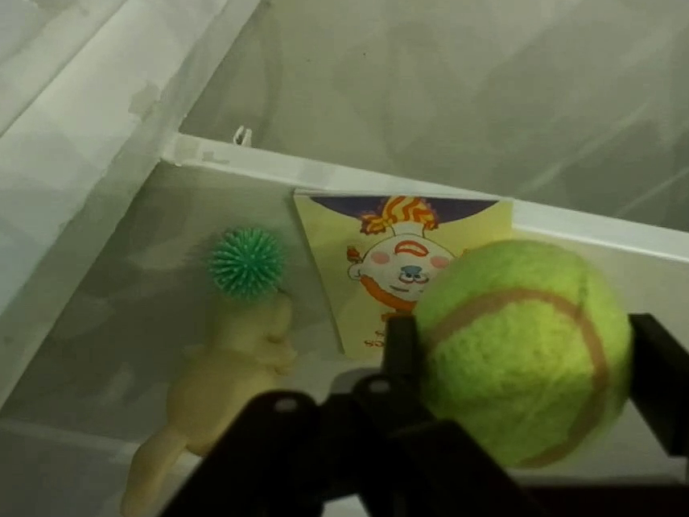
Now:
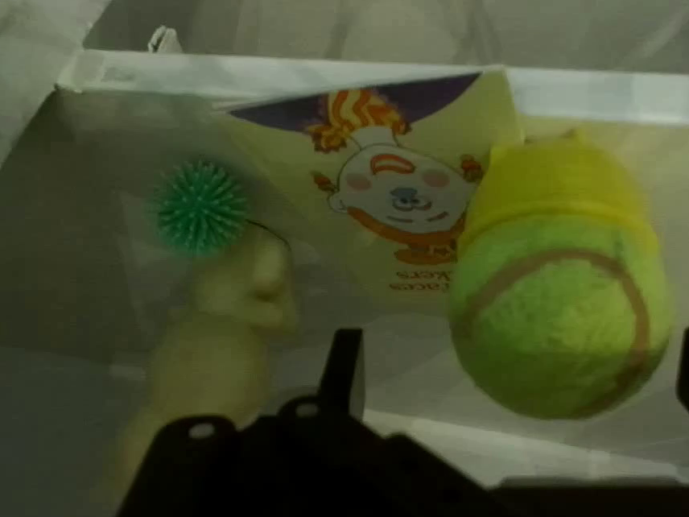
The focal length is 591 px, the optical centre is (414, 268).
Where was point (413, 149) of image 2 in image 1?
[432, 240]
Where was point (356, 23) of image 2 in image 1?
[308, 126]
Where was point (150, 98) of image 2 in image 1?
[238, 178]
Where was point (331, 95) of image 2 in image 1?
[391, 198]
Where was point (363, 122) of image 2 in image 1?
[405, 218]
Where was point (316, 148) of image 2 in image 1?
[361, 230]
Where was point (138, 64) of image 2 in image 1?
[231, 153]
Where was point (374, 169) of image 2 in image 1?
[397, 250]
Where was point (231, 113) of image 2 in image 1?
[310, 198]
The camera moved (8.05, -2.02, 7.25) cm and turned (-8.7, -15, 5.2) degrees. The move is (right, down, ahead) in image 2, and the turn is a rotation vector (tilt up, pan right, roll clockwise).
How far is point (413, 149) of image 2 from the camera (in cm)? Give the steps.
Match in image 1: (432, 240)
Lens distortion: small
Without the rotation = (432, 240) rotated by (8.7, 15, -5.2) degrees = (587, 136)
Shift in x = 587 - 413 = 174 px
Pixels from centre = 587 - 414 = 173 px
Depth = (focal length × move right - pixels from centre × move ahead) / shift = (591 × 8.05 - 173 × 7.25) / 174 = (4757.55 - 1254.25) / 174 = 3503.3 / 174 = 20.1 cm
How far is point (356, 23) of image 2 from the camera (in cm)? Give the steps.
Match in image 1: (308, 126)
Lens distortion: small
Without the rotation = (308, 126) rotated by (8.7, 15, -5.2) degrees = (446, 33)
Shift in x = 446 - 356 = 90 px
Pixels from centre = 446 - 414 = 32 px
Depth = (focal length × move right - pixels from centre × move ahead) / shift = (591 × 8.05 - 32 × 7.25) / 90 = (4757.55 - 232) / 90 = 4525.55 / 90 = 50.3 cm
